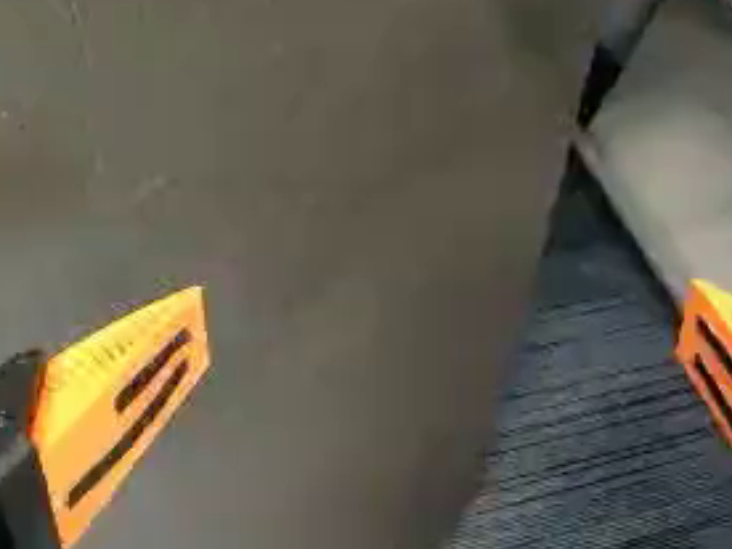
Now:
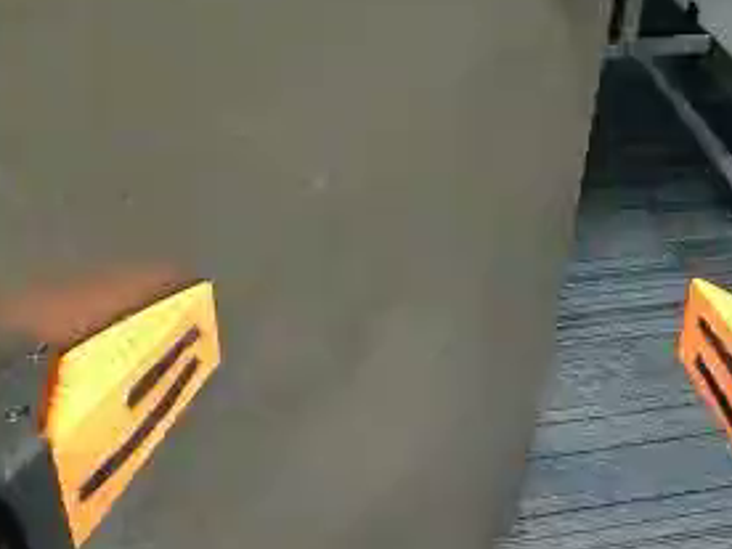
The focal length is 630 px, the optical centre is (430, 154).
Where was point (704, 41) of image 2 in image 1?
hidden
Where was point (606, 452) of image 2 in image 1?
hidden
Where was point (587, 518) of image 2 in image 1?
hidden
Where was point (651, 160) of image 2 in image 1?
hidden
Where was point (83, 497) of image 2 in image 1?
on the gripper
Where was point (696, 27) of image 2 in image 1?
out of view
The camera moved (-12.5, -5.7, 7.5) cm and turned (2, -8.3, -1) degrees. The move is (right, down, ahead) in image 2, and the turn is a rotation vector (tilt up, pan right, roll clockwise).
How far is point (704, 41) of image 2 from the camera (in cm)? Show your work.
Match in image 1: hidden, so can't triangulate
Depth ~ 189.0 cm
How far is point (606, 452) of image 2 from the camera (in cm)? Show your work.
Match in image 1: hidden, so can't triangulate
Depth ~ 102.6 cm
